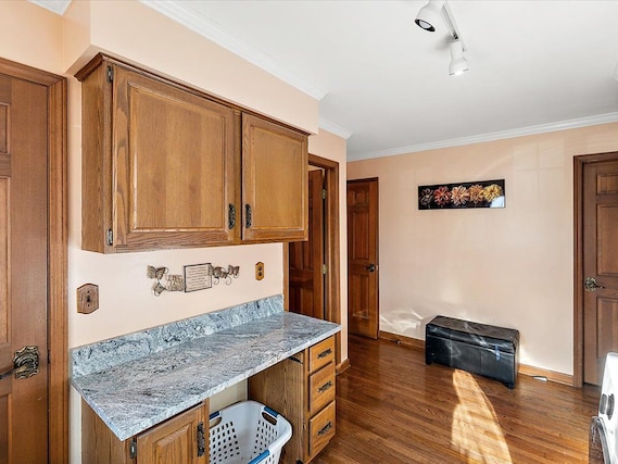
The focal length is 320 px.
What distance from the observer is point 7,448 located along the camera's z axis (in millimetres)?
1289

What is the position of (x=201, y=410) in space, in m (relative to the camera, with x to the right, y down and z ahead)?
(-0.43, 0.73, 1.32)

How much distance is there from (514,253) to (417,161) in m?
1.43

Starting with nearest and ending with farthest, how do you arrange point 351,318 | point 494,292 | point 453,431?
point 453,431
point 494,292
point 351,318

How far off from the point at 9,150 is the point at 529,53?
2510 mm

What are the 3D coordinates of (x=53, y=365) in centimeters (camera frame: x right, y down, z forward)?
(-106, 56, 138)

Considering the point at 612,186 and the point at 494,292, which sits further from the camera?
the point at 494,292

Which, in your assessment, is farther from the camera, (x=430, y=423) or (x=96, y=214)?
(x=430, y=423)

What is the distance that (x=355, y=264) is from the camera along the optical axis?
4207 mm

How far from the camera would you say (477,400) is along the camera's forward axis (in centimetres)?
254

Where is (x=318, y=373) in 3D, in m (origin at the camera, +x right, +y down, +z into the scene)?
(0.06, 0.85, 1.90)

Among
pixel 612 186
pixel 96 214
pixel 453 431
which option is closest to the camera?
pixel 96 214

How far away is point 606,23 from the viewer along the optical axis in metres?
1.42

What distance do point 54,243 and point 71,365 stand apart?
0.53 meters

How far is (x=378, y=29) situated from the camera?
1.53 meters

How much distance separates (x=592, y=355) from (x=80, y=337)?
3.81m

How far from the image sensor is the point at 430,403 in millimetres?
2524

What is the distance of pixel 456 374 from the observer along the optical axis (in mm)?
2992

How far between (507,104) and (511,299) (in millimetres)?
1848

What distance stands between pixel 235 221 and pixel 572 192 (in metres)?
2.94

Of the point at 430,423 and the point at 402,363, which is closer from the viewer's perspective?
the point at 430,423

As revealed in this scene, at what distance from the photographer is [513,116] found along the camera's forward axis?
2.65 m

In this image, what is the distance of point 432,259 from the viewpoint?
3570 millimetres
